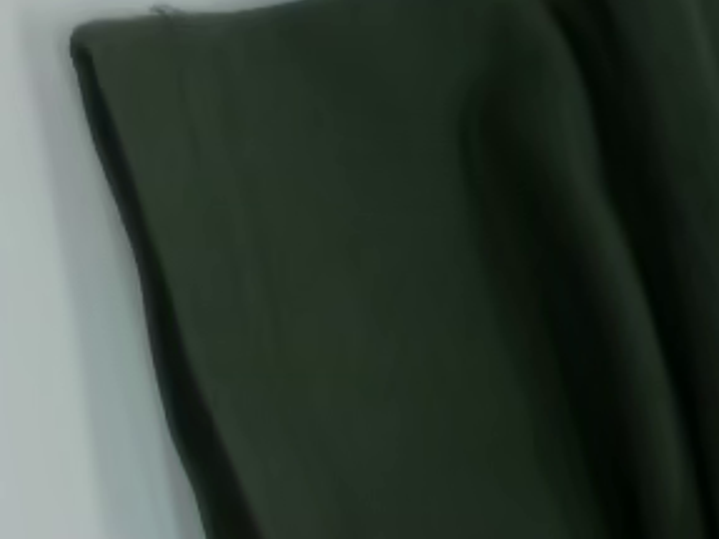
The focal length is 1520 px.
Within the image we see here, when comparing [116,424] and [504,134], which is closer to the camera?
[116,424]

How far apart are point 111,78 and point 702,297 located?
91mm

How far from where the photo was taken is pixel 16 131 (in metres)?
0.210

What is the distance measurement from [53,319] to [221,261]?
0.083 feet

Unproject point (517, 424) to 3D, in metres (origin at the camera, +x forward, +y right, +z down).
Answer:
(0.224, 0.023, 0.023)

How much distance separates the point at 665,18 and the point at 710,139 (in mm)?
22

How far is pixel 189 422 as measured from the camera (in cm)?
20.4

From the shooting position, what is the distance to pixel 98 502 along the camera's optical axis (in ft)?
0.639

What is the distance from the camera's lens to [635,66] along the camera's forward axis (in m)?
0.240

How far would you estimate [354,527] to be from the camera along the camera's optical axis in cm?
20.7

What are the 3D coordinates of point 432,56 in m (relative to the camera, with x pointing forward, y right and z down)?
(0.239, 0.011, -0.033)

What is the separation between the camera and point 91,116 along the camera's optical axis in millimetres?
215

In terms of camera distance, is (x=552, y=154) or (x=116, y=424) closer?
(x=116, y=424)

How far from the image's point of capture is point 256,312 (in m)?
0.213

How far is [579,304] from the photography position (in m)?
0.230

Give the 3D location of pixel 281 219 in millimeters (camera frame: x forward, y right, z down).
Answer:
(220, -11, -7)

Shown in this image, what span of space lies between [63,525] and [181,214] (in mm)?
47

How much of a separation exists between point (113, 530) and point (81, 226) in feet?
0.139

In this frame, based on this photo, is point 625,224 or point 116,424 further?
point 625,224

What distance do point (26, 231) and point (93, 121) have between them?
2.0 cm

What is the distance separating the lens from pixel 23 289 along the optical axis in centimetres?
20.2
